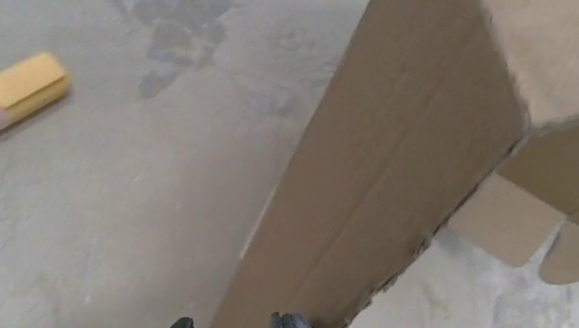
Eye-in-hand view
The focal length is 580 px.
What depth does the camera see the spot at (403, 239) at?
0.11 m
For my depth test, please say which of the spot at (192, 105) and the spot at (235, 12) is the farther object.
The spot at (235, 12)
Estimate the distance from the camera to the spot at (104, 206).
0.30 m
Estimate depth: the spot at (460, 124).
0.09 m
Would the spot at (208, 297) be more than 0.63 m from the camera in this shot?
No
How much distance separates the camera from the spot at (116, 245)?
0.29 m
